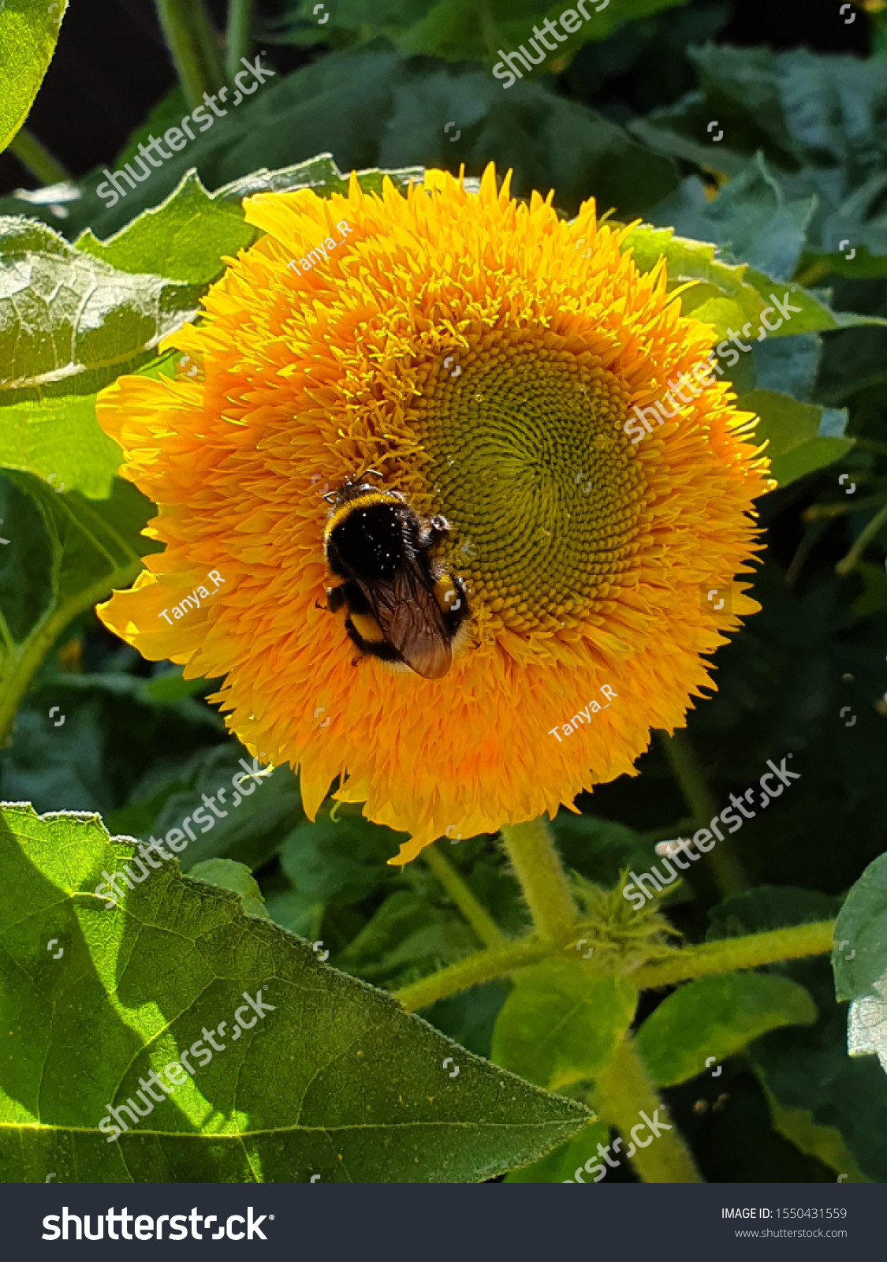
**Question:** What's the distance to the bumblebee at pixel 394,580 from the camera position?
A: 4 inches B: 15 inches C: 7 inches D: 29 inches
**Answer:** C

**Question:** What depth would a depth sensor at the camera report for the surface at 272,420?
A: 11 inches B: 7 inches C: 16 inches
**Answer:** B

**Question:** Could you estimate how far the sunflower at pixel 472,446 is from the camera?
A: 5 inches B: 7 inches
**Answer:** B

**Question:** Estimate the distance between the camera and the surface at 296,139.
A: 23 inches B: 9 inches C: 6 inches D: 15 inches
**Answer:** B

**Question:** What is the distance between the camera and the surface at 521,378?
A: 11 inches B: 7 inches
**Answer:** B

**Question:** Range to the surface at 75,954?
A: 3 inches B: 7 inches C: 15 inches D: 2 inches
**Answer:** B

